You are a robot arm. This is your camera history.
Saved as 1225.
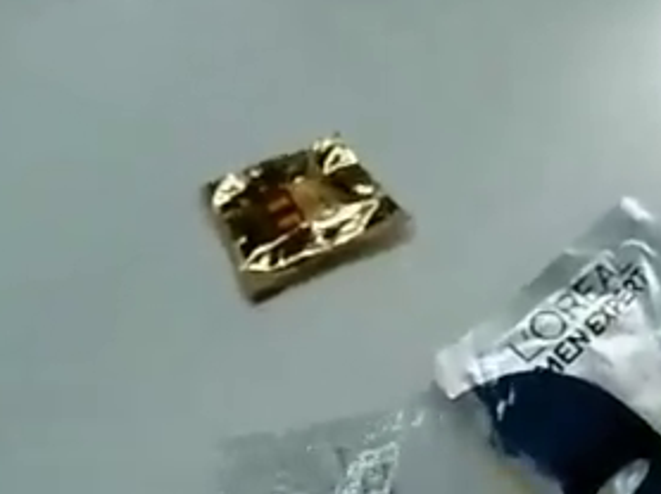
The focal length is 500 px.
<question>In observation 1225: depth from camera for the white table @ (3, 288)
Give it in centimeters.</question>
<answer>17.9</answer>
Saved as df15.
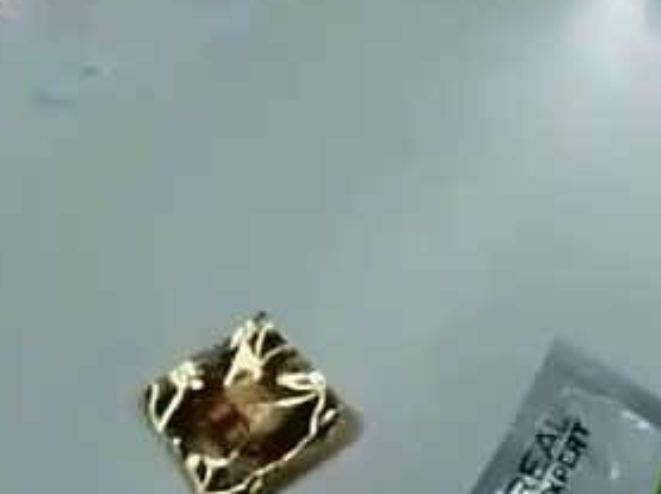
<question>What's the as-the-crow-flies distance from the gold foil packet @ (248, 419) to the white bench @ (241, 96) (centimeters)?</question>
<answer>21.7</answer>
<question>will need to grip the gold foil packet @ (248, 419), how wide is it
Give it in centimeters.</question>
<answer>6.0</answer>
